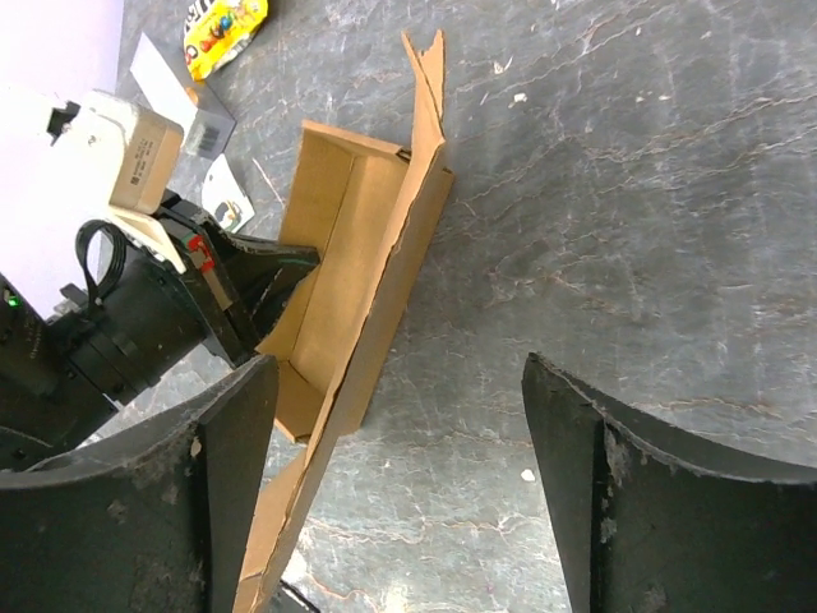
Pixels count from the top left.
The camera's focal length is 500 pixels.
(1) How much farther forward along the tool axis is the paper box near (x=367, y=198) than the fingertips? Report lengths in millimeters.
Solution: 193 mm.
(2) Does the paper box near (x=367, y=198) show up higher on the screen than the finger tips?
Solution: Yes.
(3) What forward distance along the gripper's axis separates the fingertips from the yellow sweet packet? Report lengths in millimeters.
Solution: 388 mm.
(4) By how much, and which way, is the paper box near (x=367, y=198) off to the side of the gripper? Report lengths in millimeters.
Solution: Left by 22 mm.
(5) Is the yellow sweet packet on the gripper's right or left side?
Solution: Left.
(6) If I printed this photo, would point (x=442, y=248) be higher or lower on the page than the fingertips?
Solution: Higher.
